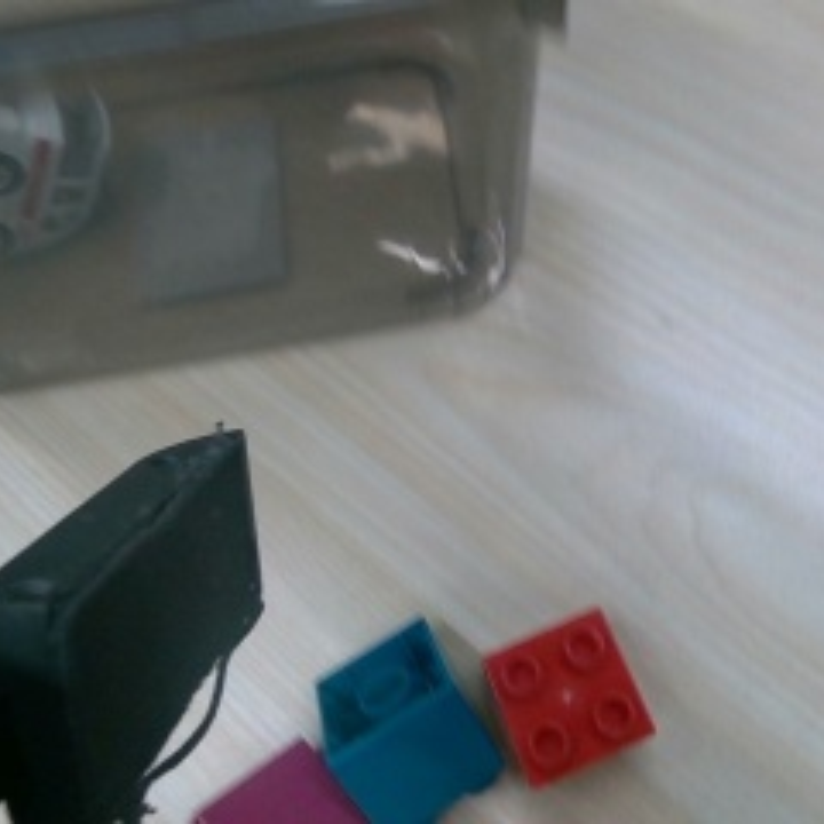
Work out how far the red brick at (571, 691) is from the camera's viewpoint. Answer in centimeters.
18 cm
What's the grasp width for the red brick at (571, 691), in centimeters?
3 cm
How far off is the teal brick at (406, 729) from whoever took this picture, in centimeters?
16 cm
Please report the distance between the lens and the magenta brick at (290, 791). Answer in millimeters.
168 mm
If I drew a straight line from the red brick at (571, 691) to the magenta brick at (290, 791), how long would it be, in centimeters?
7 cm
